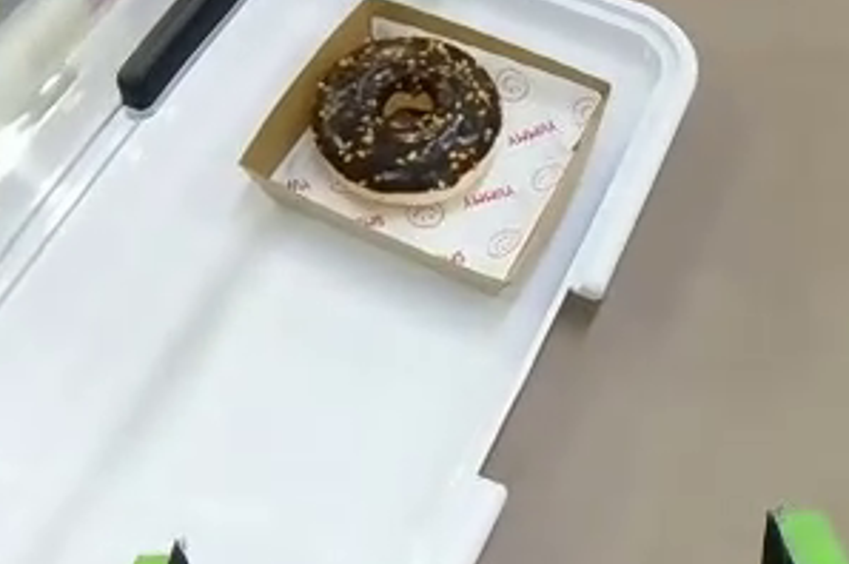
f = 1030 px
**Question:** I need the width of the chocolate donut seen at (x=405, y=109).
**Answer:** Around 0.090 meters.

